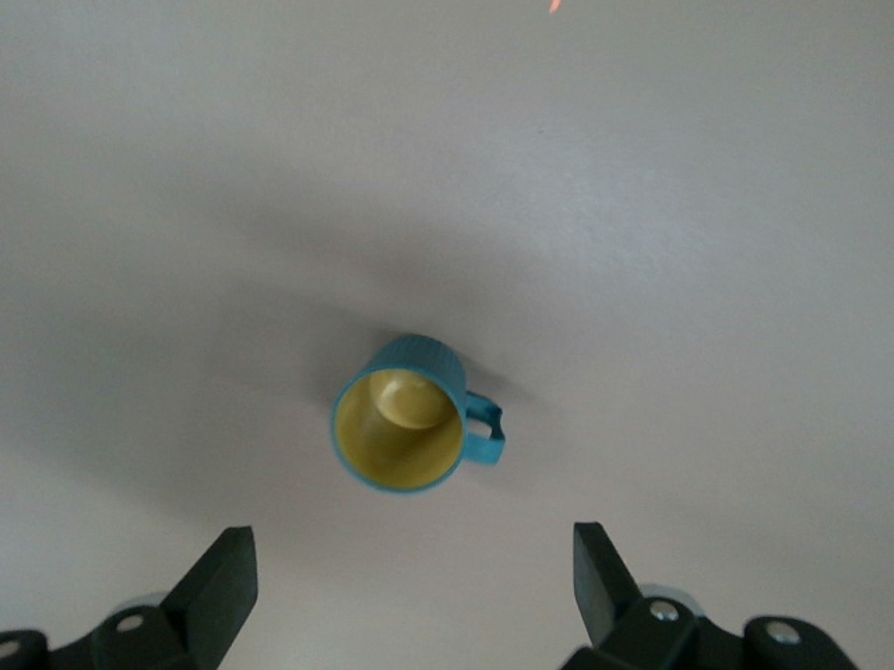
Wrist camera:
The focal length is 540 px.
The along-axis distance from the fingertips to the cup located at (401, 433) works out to 9.4 inches.
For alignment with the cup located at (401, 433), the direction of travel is left.
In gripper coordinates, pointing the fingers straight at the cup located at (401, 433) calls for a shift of 0.9 inches to the left and 1.6 inches down.
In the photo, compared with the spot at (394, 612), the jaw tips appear higher.
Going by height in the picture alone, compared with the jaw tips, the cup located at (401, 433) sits higher.
